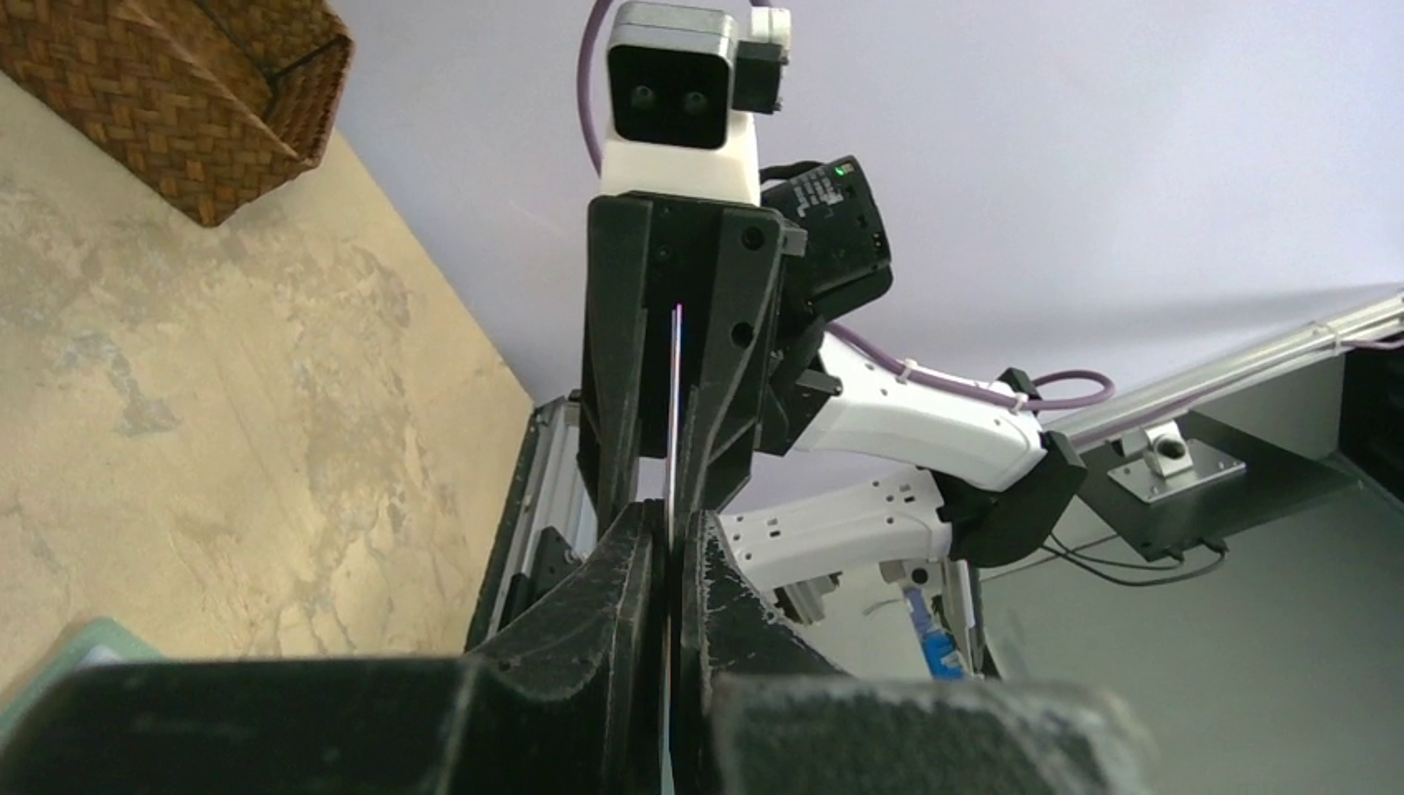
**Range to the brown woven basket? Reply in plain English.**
The z-distance from the camera to the brown woven basket is 370 millimetres.

